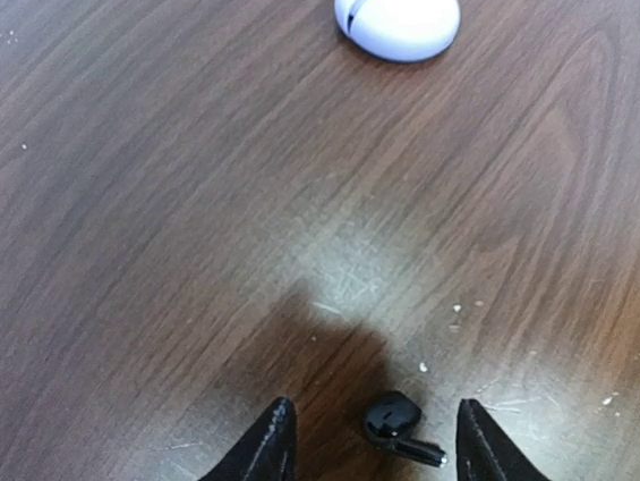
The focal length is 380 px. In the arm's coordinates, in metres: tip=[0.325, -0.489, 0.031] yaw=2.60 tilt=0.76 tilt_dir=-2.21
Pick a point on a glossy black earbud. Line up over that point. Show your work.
Glossy black earbud: pixel (393, 415)
Where the gripper would land: (373, 411)
Gap right in the image ≈ 0.006 m
Gap up in the image ≈ -0.001 m
Image right, in the arm's axes = (cos(yaw), sin(yaw)) = (cos(2.60), sin(2.60)) = (-0.857, 0.516)
Image up, in the arm's axes = (-sin(yaw), cos(yaw)) = (-0.516, -0.857)
Move = gap right * image right + gap up * image up = 0.006 * (-0.857, 0.516) + (-0.001) * (-0.516, -0.857) = (-0.005, 0.004) m
Goal = tip + move = (0.325, -0.489) + (-0.005, 0.004) = (0.320, -0.485) m
Distance to move = sqrt((-0.005)^2 + 0.004^2) = 0.006 m
Lined up to begin with (within 0.02 m)? 0.006 < 0.02, so yes
